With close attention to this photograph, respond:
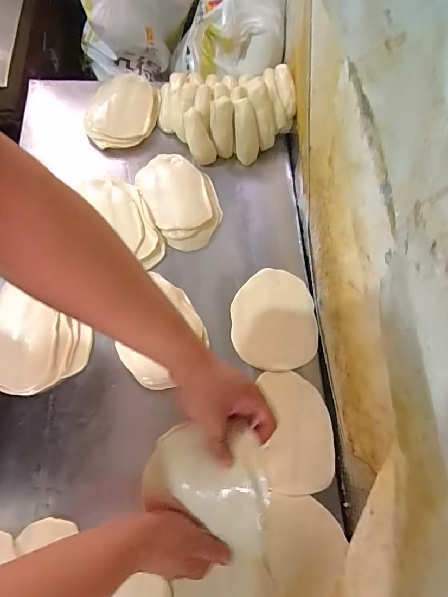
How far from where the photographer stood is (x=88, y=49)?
1.019 meters

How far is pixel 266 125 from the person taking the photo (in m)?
0.731

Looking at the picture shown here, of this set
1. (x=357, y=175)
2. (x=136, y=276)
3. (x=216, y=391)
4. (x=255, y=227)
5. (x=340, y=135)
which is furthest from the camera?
(x=255, y=227)

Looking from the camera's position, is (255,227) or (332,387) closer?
(332,387)

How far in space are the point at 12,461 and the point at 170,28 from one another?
3.982 feet

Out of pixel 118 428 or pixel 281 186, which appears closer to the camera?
pixel 118 428

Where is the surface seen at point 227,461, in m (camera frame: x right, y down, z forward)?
(0.004, 0.191, 0.409)

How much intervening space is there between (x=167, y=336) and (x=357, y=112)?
414 mm

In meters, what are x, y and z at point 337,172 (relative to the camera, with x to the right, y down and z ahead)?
(0.182, -0.204, 0.565)

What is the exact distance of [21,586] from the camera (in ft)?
1.015

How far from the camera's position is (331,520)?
0.546 meters

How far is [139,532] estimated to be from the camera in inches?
15.28

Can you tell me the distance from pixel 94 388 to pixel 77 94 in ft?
2.196

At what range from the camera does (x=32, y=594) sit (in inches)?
11.99

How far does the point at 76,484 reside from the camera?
542mm

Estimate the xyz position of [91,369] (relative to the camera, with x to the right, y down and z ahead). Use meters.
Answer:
(-0.228, 0.123, 0.605)

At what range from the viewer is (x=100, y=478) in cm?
54.9

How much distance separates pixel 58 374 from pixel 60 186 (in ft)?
1.246

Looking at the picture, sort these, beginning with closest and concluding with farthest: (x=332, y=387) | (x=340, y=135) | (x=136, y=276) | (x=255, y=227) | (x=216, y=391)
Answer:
(x=136, y=276), (x=216, y=391), (x=340, y=135), (x=332, y=387), (x=255, y=227)

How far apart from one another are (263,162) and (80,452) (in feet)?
2.251

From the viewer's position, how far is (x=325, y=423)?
609 mm

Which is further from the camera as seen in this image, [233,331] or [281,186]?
[281,186]

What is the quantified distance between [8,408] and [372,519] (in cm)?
55.8
